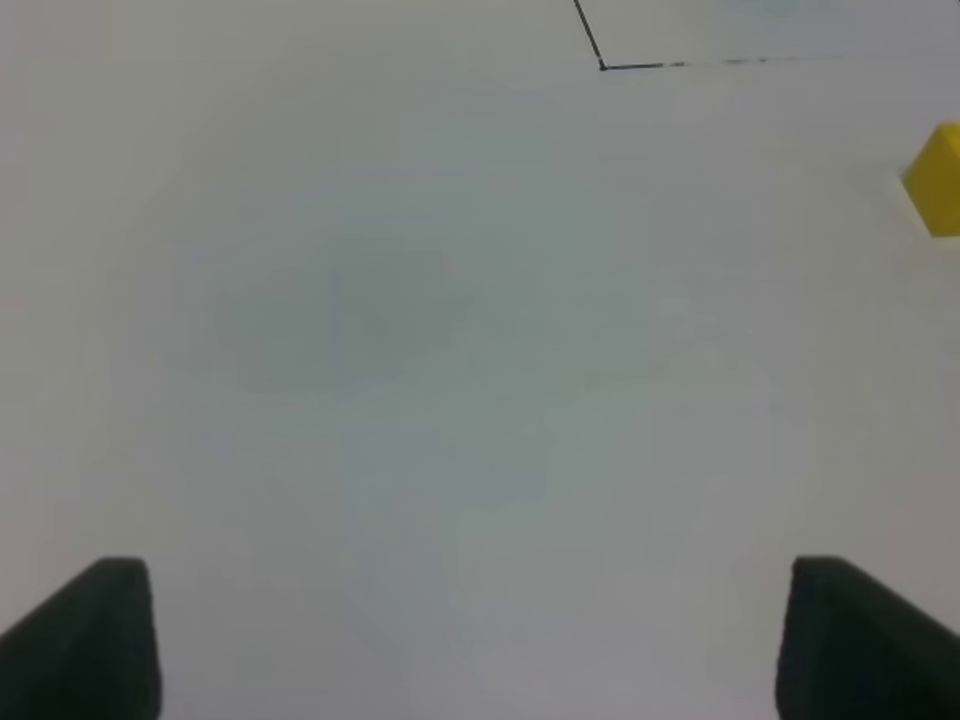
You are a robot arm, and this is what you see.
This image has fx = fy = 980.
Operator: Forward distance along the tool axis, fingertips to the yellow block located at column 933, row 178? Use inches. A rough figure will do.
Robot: 14 in
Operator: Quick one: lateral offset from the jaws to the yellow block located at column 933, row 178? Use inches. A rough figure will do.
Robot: 9 in to the right
